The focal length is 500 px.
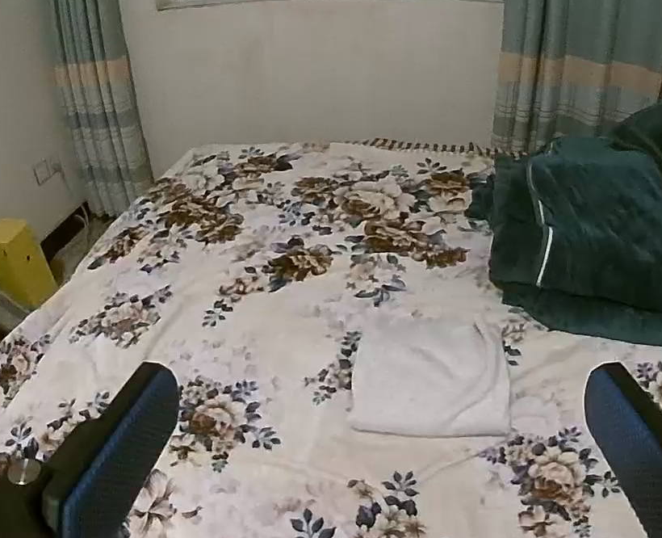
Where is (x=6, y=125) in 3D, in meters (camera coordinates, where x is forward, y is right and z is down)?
(1.756, -1.428, -0.572)

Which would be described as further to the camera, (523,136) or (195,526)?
(523,136)

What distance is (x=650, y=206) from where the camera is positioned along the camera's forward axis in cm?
90.2

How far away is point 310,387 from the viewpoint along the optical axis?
0.87 metres

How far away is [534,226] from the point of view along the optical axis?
96.8cm

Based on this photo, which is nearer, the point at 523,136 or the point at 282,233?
the point at 282,233

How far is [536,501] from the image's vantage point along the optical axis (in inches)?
25.94

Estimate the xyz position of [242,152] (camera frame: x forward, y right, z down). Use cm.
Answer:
(164.9, -30.7, -39.3)

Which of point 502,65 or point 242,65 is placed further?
point 242,65

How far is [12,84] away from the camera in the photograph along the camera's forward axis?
1.73 metres

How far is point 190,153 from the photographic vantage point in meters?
1.70

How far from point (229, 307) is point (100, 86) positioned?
1406 millimetres

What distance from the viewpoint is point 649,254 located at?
0.85 meters

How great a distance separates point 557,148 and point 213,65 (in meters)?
1.36

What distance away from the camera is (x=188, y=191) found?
4.805ft

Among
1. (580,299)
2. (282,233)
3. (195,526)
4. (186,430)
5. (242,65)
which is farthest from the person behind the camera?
(242,65)

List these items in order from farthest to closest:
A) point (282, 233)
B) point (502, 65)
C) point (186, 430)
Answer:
point (502, 65)
point (282, 233)
point (186, 430)

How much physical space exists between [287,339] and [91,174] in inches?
66.27

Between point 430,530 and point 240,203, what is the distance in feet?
3.31

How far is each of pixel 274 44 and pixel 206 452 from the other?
1498 millimetres

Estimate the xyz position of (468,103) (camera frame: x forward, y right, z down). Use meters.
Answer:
(1.666, 0.492, -0.591)

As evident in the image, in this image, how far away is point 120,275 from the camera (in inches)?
45.26

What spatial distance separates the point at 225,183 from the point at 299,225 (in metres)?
0.35
